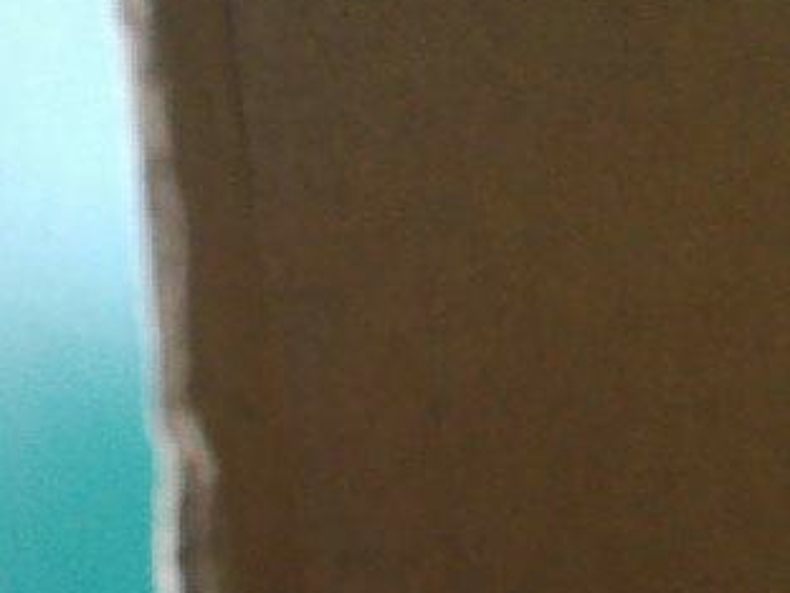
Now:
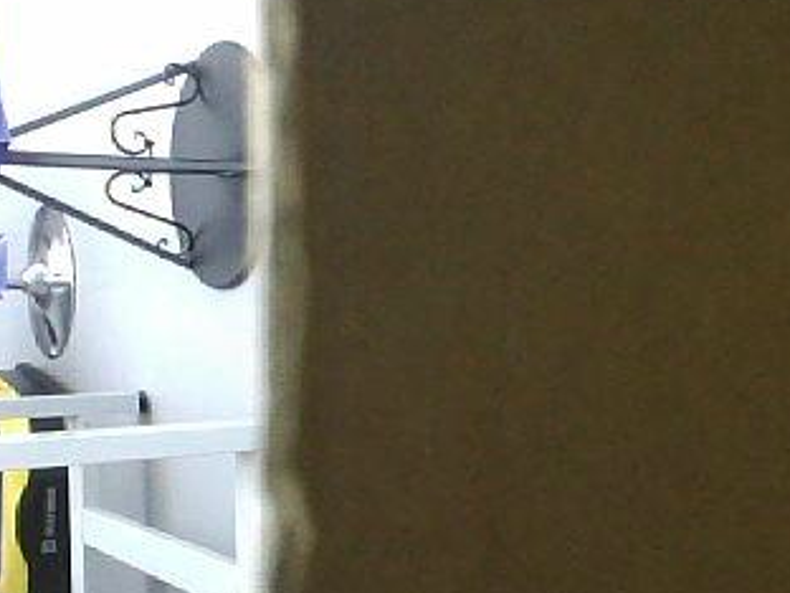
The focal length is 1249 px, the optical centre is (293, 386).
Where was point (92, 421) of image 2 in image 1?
out of view
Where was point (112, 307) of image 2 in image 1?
out of view
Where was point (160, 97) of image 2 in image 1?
out of view
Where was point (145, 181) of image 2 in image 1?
out of view
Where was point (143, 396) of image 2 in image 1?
out of view
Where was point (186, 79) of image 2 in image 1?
out of view
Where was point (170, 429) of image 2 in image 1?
out of view
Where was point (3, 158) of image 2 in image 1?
out of view
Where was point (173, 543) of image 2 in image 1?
out of view
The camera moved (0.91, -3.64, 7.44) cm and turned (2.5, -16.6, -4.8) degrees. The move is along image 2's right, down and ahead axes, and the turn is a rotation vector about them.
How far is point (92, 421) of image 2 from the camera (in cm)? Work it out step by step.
Same point in image 1: out of view, so can't triangulate
Depth by eye ≈ 357.4 cm
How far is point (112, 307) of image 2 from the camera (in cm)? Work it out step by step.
Same point in image 1: out of view, so can't triangulate
Depth by eye ≈ 361.6 cm
